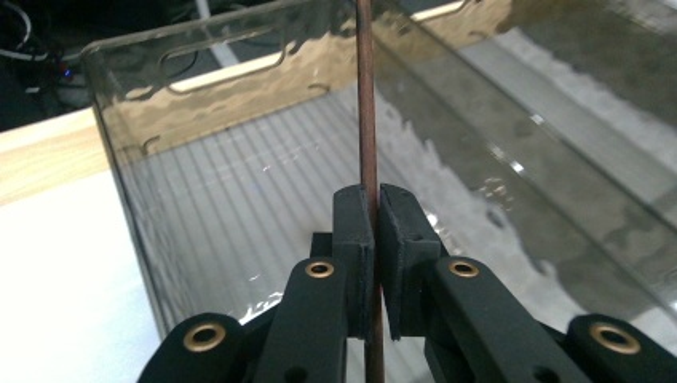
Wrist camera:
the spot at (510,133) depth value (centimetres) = 19.1
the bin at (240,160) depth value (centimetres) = 24.2
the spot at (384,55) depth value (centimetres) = 20.8
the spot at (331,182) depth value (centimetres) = 23.5
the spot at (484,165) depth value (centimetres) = 17.0
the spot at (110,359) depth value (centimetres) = 17.2
